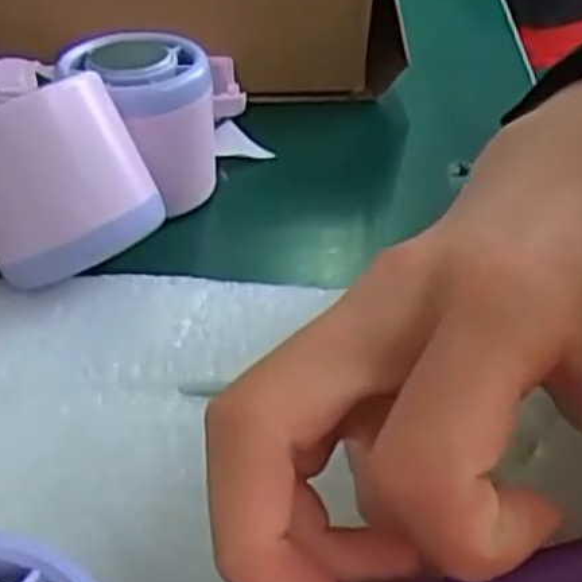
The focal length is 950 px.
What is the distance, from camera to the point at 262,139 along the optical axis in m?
0.407

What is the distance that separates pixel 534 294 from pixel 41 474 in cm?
13.8

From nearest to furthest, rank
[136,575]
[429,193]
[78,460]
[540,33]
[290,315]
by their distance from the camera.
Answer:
[136,575] < [78,460] < [290,315] < [429,193] < [540,33]

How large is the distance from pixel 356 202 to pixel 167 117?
108 millimetres

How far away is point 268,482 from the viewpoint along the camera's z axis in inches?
6.66

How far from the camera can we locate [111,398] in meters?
0.267

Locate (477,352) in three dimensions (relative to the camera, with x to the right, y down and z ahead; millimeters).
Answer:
(32, 10, 163)

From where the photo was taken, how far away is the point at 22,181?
0.303m

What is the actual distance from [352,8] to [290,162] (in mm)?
81

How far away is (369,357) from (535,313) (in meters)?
0.031

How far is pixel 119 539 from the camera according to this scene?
0.229 meters

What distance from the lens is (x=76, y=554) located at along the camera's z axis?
22.7 cm

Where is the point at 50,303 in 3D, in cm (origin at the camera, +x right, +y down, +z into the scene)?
(-7.5, 0.4, 29.6)

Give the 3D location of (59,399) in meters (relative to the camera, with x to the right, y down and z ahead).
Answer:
(-0.064, 0.030, 0.265)

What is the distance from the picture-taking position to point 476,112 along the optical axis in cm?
44.8

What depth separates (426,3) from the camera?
577 mm

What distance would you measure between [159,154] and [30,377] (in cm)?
10.0

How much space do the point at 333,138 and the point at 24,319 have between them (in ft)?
0.587

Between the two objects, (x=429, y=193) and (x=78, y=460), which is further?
(x=429, y=193)

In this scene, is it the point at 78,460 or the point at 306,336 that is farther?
the point at 78,460

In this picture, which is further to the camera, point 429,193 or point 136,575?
point 429,193

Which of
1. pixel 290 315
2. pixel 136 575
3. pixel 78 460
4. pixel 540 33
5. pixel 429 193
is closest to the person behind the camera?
pixel 136 575

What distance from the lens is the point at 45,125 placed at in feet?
0.975
